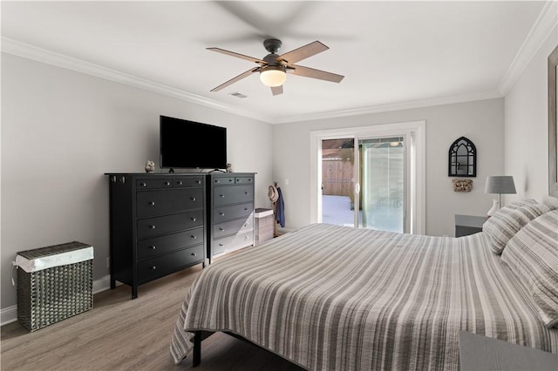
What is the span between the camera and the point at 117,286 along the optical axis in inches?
125

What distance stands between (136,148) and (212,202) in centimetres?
117

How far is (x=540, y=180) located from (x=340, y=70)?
83.0 inches

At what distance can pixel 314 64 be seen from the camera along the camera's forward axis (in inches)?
110

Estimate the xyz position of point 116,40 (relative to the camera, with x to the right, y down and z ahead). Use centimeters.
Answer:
(-142, -127, 237)

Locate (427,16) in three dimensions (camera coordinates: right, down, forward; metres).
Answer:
(1.09, -1.24, 2.00)

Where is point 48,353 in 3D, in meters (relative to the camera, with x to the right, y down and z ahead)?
(-1.70, 1.24, 2.00)

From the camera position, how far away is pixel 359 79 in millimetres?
3311

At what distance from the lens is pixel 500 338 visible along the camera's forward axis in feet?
3.43

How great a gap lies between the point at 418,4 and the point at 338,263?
1865 millimetres

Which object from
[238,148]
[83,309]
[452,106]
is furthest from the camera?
[238,148]

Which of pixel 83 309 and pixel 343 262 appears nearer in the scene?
pixel 343 262

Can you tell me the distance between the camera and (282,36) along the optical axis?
89.6 inches

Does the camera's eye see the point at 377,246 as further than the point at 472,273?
Yes

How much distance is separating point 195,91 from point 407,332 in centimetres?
372

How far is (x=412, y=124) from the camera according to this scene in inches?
174

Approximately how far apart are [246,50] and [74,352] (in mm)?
2851

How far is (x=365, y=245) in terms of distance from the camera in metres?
2.40

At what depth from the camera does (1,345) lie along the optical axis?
82.3 inches

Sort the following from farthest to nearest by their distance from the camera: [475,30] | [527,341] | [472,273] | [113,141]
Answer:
[113,141], [475,30], [472,273], [527,341]

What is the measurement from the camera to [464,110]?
4027 millimetres

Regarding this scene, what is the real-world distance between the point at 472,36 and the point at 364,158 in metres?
2.76

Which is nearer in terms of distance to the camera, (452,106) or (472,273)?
(472,273)
